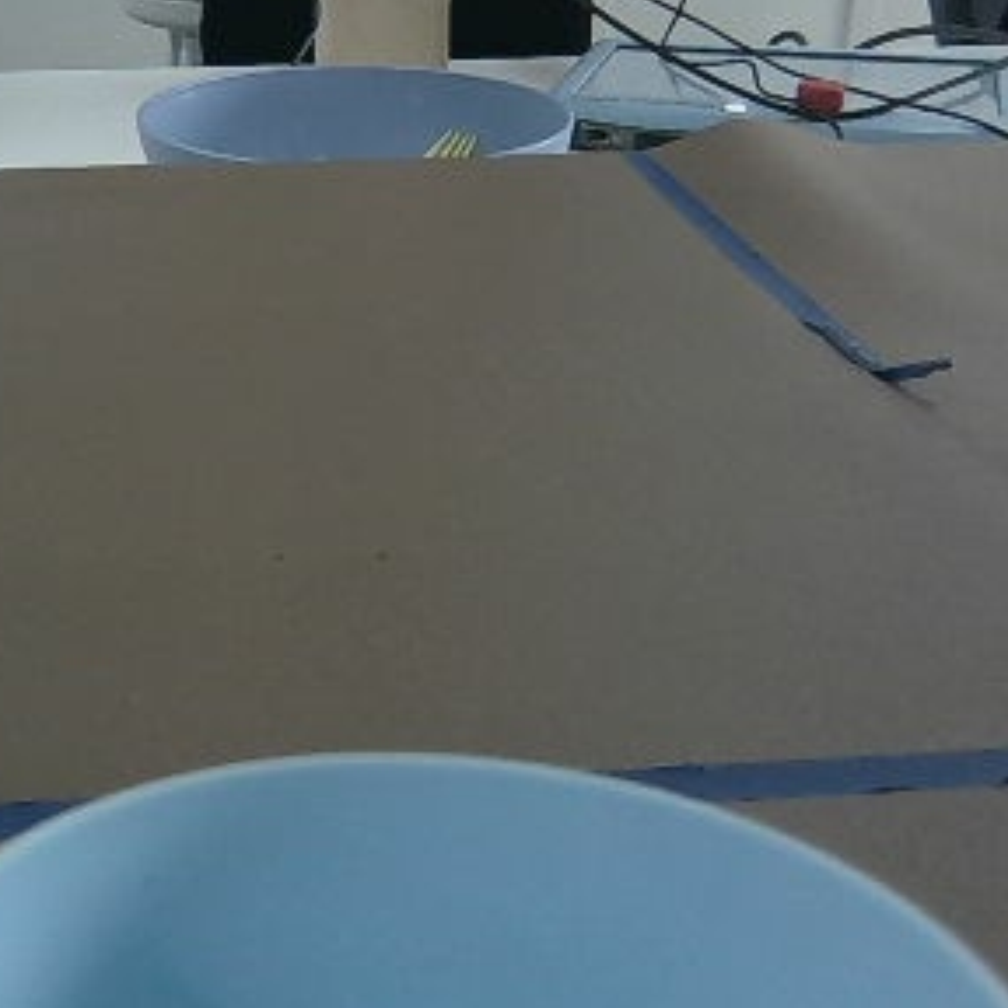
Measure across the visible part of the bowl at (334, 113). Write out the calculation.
Physical size ≈ 19.7 cm
Opposite edges: (138, 115), (568, 115)
Size in the image = 568 - 138 = 430 px
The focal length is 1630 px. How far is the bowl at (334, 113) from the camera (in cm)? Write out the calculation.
Distance = focal length · physical size / size in the image = 1630 · 19.7 / 430 = 74.7 cm
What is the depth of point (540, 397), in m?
0.423
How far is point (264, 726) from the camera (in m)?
0.288
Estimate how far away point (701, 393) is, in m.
0.425
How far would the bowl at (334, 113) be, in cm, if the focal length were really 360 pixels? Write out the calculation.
Distance = focal length · physical size / size in the image = 360 · 19.7 / 430 = 16.5 cm
